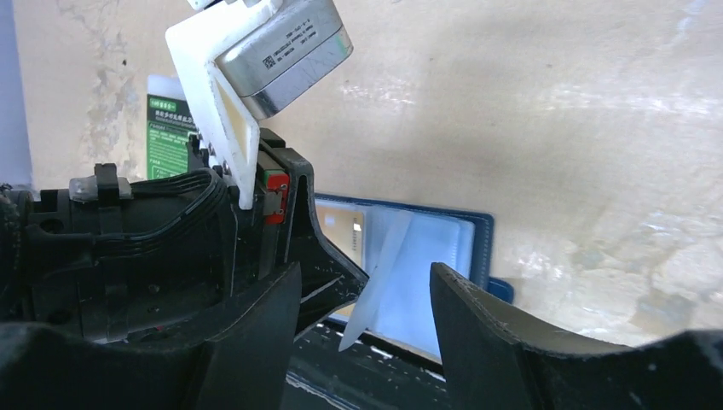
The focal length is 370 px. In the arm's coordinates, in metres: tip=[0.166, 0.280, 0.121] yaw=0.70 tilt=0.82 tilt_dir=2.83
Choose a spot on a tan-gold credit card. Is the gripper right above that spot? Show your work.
Tan-gold credit card: pixel (339, 221)
Where the gripper would land: (442, 231)
Offset right in the image ≈ -0.078 m
Offset up in the image ≈ -0.001 m
Image right, in the arm's axes = (cos(yaw), sin(yaw)) = (cos(0.70), sin(0.70)) = (0.765, 0.644)
Image up, in the arm's axes = (-sin(yaw), cos(yaw)) = (-0.644, 0.765)
Move = offset right × image right + offset up × image up = -0.078 × (0.765, 0.644) + (-0.001) × (-0.644, 0.765) = (-0.059, -0.051) m
Target = tip + move = (0.166, 0.280) + (-0.059, -0.051) = (0.107, 0.229) m
Length of the move = √((-0.059)² + (-0.051)²) = 0.078 m
Lined up (within 0.02 m)? 0.078 ≥ 0.02, so no
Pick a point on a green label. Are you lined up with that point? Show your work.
Green label: pixel (171, 124)
Where the gripper would land: (442, 231)
Offset right in the image ≈ -0.206 m
Offset up in the image ≈ 0.071 m
Image right, in the arm's axes = (cos(yaw), sin(yaw)) = (cos(0.70), sin(0.70)) = (0.765, 0.644)
Image up, in the arm's axes = (-sin(yaw), cos(yaw)) = (-0.644, 0.765)
Move = offset right × image right + offset up × image up = -0.206 × (0.765, 0.644) + 0.071 × (-0.644, 0.765) = (-0.203, -0.078) m
Target = tip + move = (0.166, 0.280) + (-0.203, -0.078) = (-0.037, 0.202) m
Length of the move = √((-0.203)² + (-0.078)²) = 0.217 m
Lined up (within 0.02 m)? 0.217 ≥ 0.02, so no
